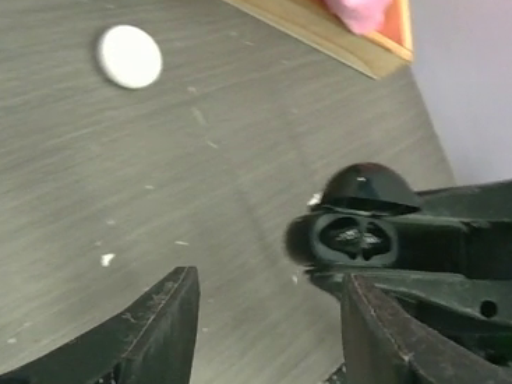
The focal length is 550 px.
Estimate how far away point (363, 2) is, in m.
0.509
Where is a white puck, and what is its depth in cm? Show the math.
Position in the image: (130, 59)
Edges: (98, 57), (161, 57)
Size in pixels = 161 - 98 = 63 px
True size ~ 4.9 cm
Depth = focal length * true size / size in pixels = 550 * 4.9 / 63 = 42.8 cm
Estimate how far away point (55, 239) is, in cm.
36.7
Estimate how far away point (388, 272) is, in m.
0.227
